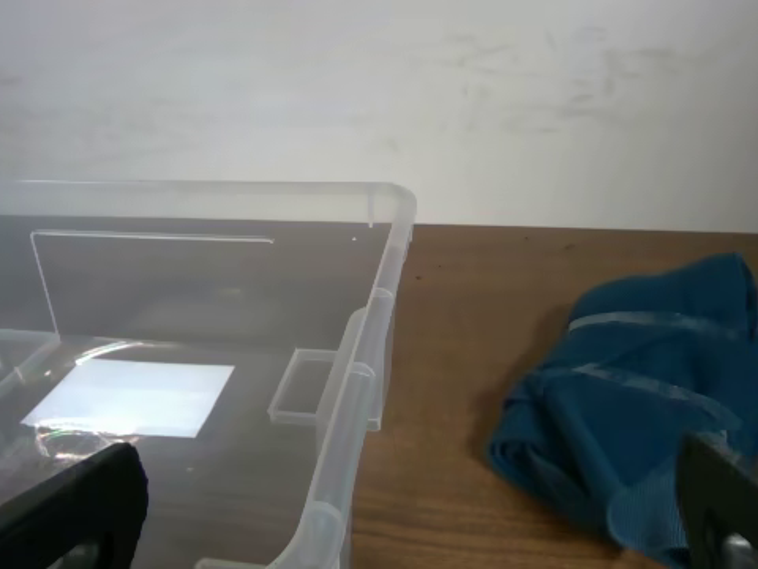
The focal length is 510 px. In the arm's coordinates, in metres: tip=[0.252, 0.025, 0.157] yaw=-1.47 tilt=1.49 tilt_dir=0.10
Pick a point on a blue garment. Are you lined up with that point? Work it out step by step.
Blue garment: pixel (664, 369)
Where the gripper would land if lowered vertically: below the image
Error right in the image ≈ 0.158 m
Error up in the image ≈ 0.166 m
Image right, in the arm's axes = (cos(yaw), sin(yaw)) = (cos(-1.47), sin(-1.47)) = (0.101, -0.995)
Image up, in the arm's axes = (-sin(yaw), cos(yaw)) = (0.995, 0.101)
Move = error right × image right + error up × image up = 0.158 × (0.101, -0.995) + 0.166 × (0.995, 0.101) = (0.181, -0.140) m
New position = tip + move = (0.252, 0.025) + (0.181, -0.140) = (0.433, -0.115) m
Distance to move = √(0.181² + (-0.140)²) = 0.229 m
Lined up (within 0.02 m)? 0.229 ≥ 0.02, so no
